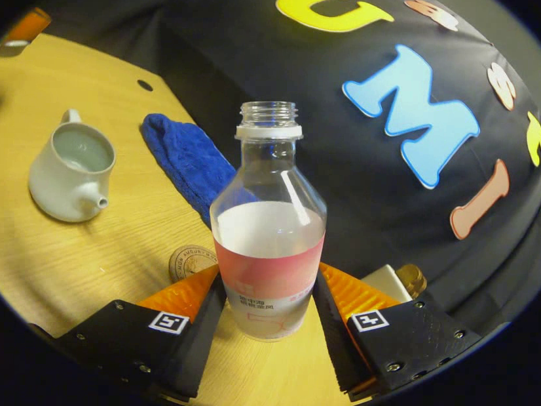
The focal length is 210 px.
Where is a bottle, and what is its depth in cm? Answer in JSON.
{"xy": [267, 208], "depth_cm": 8.4}
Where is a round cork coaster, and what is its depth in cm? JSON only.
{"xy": [191, 259], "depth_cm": 21.6}
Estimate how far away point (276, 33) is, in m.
0.483
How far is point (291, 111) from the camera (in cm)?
8.7
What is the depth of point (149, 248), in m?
0.195
